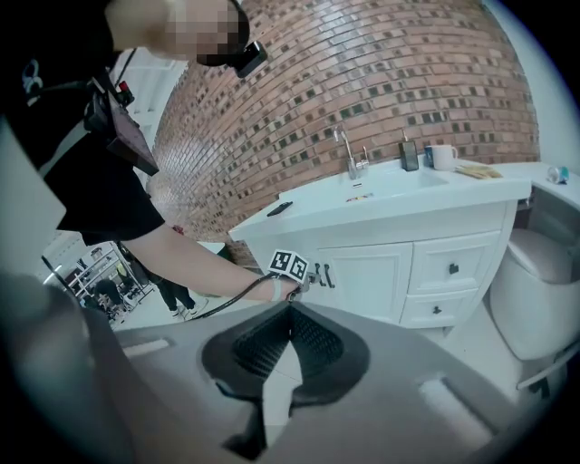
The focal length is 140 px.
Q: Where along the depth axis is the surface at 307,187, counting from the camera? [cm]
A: I'd say 80.2 centimetres.
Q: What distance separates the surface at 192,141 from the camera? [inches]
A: The camera is 41.0 inches from the surface at 192,141.
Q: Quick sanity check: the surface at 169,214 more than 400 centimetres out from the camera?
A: No
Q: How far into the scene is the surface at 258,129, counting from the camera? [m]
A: 0.755 metres or so.
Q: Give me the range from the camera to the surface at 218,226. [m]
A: Maybe 1.536 metres.
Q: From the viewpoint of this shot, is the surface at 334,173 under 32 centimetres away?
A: No
